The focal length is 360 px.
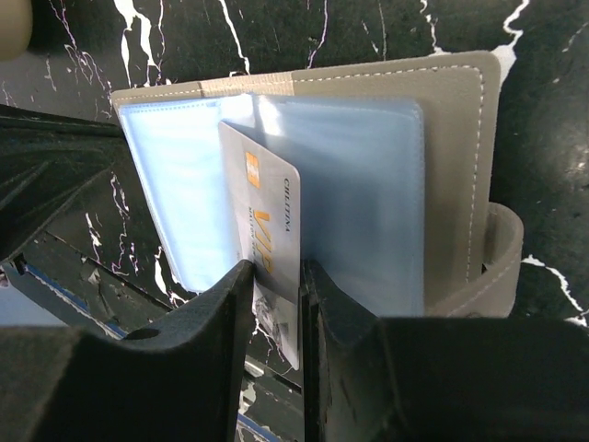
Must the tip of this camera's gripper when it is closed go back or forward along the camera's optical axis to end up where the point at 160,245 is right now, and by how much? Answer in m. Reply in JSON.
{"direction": "forward", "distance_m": 0.061}

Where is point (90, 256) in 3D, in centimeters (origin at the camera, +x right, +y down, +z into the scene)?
(-15.2, 2.4, 26.8)

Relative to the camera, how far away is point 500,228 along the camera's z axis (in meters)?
0.104

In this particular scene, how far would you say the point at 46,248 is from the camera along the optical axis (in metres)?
0.312

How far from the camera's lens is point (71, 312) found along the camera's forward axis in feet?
1.123

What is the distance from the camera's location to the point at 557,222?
100mm

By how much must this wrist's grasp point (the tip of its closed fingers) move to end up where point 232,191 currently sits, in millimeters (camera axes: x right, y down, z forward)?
(-16, -30, -9)

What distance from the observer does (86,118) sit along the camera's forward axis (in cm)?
19.2

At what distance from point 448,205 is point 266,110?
65mm

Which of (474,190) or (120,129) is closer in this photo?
(474,190)

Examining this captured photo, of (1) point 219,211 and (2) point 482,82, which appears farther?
(1) point 219,211

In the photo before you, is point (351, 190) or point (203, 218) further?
point (203, 218)

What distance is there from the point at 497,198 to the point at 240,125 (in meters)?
0.086

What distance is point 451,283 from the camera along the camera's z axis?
0.378 ft

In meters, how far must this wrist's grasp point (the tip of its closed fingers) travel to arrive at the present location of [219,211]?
0.033

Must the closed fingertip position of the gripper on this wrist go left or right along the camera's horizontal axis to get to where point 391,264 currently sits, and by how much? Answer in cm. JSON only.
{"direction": "right", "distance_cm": 3.9}

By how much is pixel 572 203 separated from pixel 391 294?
0.057 metres

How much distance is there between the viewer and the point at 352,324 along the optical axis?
7.9cm

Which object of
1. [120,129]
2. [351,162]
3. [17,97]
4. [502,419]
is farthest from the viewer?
[17,97]

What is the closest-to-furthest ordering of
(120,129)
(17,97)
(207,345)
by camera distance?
(207,345)
(120,129)
(17,97)

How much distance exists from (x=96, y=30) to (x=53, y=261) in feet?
0.762

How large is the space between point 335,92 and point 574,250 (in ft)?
0.268

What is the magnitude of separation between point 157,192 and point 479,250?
0.437 feet

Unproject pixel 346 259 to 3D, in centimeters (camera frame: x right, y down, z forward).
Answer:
(1.8, 1.2, 12.4)

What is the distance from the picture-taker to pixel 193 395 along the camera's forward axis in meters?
0.057

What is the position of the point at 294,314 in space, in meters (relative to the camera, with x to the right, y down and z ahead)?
(0.000, 0.032, 0.128)

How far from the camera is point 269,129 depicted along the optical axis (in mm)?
121
